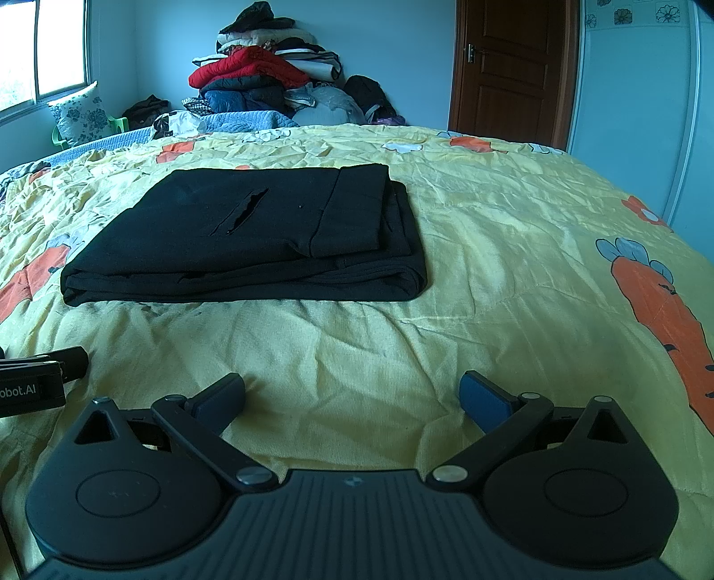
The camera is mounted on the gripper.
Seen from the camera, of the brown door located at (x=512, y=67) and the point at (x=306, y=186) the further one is the brown door located at (x=512, y=67).
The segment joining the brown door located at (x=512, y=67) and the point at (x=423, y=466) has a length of 2.63 meters.
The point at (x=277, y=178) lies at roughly 0.29 meters from the camera.
